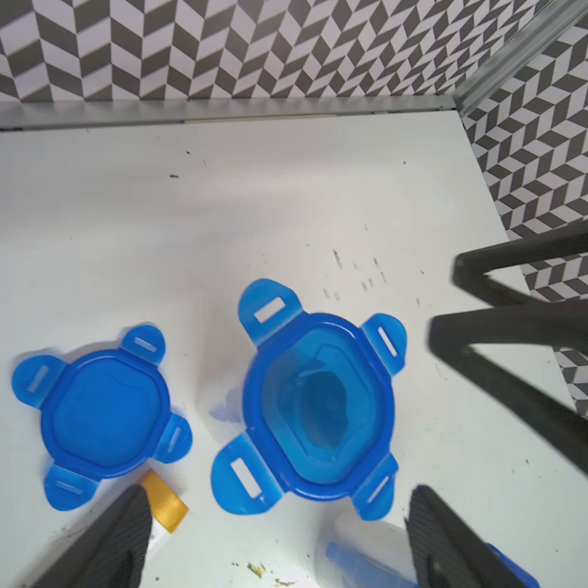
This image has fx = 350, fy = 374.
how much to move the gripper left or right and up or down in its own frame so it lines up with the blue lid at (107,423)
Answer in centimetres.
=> Left by 11.6 cm and down by 11.1 cm
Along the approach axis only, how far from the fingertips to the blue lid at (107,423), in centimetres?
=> 13.2 cm
